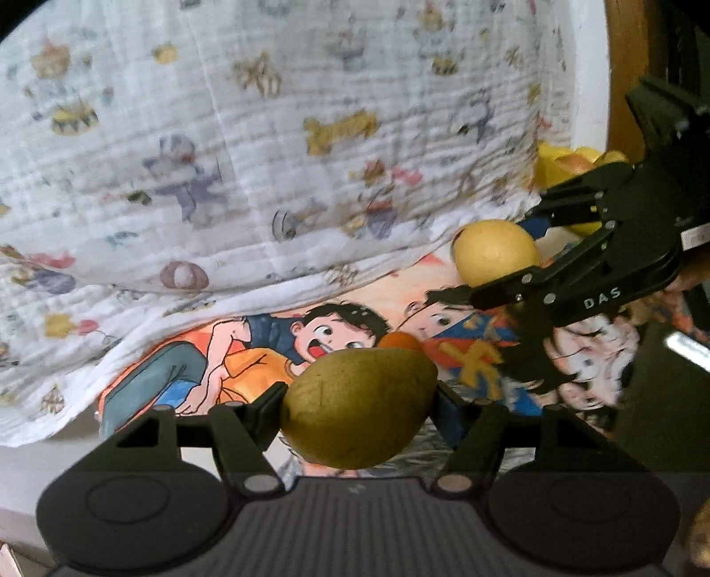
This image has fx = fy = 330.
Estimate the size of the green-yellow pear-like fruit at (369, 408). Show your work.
Actual size ≈ 6.0 cm
Edge pixels: (281, 409), (430, 408)
Apparent size = √((430 − 281)² + (409 − 408)²) = 149 px
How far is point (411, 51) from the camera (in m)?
0.224
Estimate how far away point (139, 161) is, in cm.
16.8
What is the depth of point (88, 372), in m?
0.213
